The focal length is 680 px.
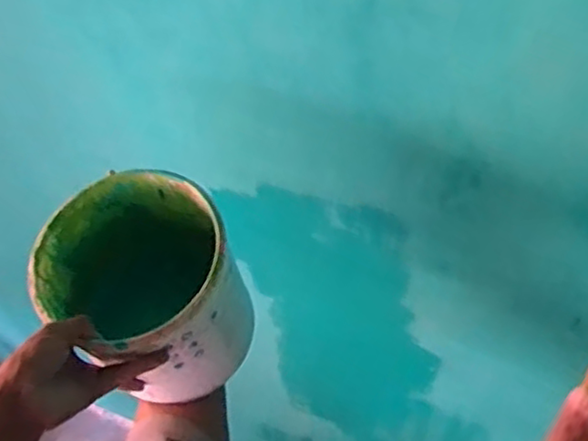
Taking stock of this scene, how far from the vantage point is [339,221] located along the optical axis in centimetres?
91.5

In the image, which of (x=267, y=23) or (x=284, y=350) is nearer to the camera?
(x=267, y=23)

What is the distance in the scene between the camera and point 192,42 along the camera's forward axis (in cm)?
72.9

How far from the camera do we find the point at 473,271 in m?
0.889

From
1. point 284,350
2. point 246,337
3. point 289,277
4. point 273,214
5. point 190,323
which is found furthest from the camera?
point 284,350

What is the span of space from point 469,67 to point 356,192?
282mm

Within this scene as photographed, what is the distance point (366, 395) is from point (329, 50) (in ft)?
3.147

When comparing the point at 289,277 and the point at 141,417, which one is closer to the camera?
the point at 141,417

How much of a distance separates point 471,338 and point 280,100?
50.9 cm

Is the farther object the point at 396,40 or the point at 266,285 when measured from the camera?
the point at 266,285

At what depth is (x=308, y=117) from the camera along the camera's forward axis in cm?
77.2

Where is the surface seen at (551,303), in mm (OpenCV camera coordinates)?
(331, 107, 865)

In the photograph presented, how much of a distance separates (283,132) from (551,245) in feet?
1.108

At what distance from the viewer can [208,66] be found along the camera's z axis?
0.754 meters

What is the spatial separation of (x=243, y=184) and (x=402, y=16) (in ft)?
1.324

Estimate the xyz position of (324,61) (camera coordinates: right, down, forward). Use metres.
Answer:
(0.031, -0.158, 0.675)

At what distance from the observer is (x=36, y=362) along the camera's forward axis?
1.758ft

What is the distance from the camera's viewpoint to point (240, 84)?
75.8 centimetres

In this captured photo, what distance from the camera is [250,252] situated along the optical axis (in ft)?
3.605

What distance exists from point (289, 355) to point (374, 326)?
0.273m

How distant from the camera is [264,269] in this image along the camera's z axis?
111.4 cm

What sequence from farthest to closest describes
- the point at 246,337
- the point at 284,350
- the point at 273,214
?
the point at 284,350
the point at 273,214
the point at 246,337

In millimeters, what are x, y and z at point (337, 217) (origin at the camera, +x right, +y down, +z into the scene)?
(59, -4, 907)
